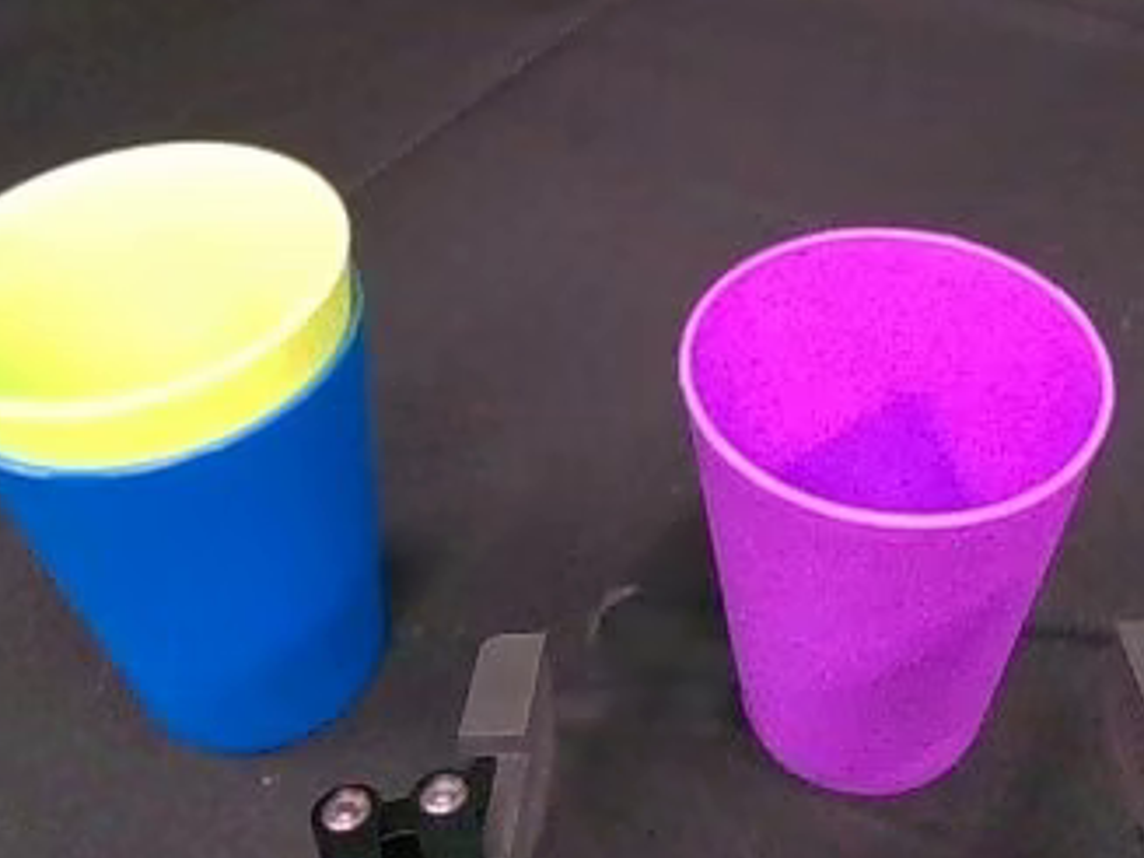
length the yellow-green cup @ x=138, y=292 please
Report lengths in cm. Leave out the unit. 9.9
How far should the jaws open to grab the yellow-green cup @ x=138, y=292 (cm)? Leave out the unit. 5.8
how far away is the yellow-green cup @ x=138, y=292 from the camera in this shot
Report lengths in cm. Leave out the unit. 23.4
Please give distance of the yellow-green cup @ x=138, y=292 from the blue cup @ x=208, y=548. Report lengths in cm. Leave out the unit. 5.5
